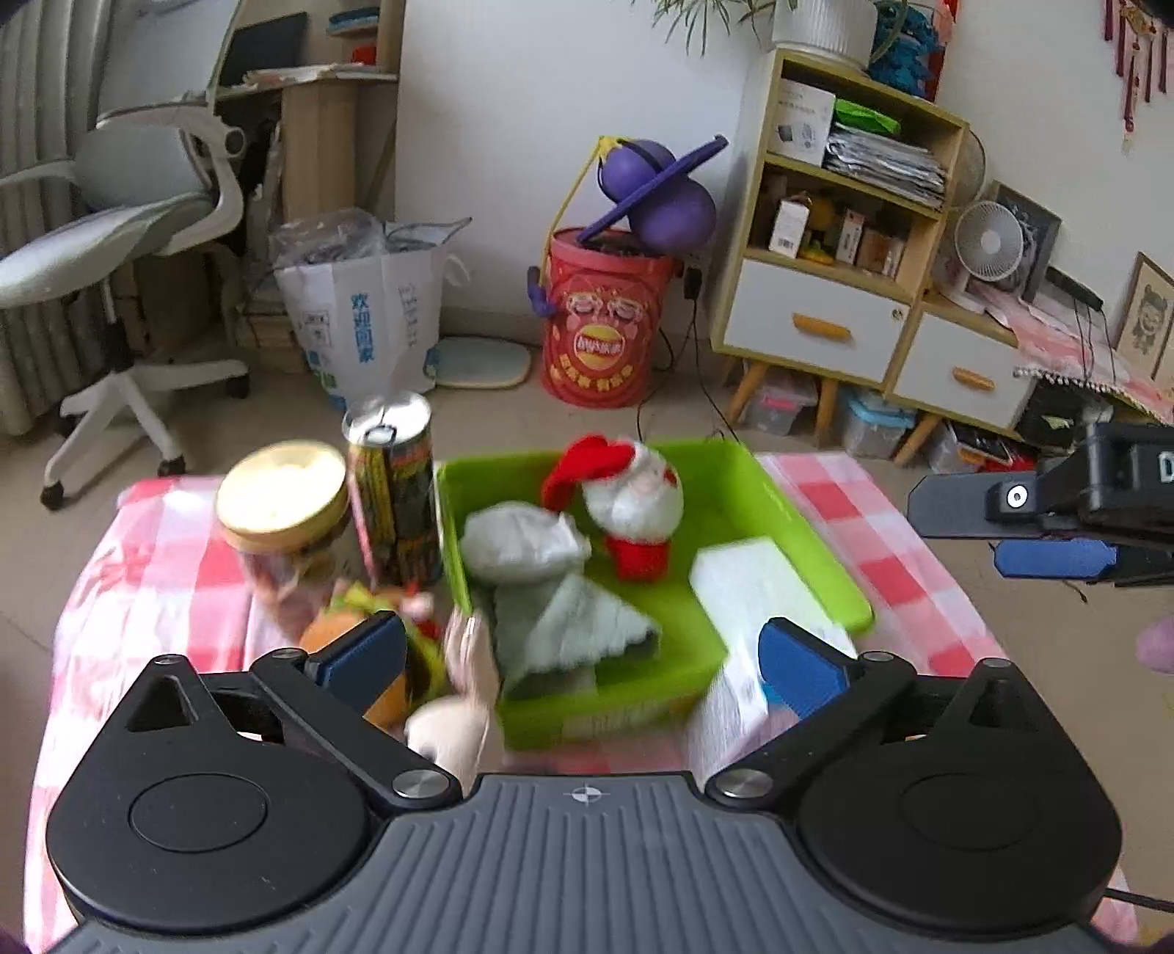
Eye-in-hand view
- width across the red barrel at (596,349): 21.1 centimetres
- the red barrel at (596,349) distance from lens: 109.9 centimetres
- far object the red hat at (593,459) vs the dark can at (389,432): the red hat
